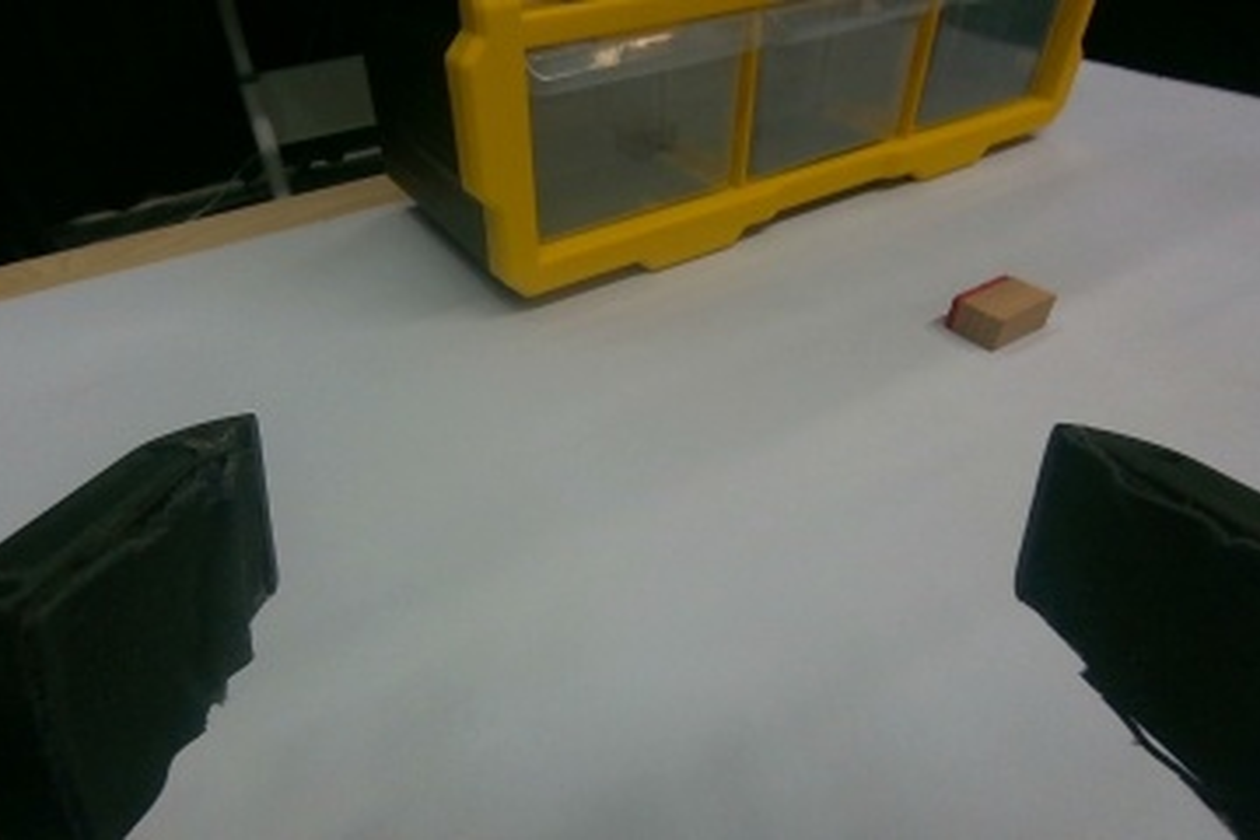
Query: Check whether the block measures more than 8 cm from side to side.
Result: no
Query: How far does the camera sit from the block (centimetres)?
Result: That's 30.3 cm.
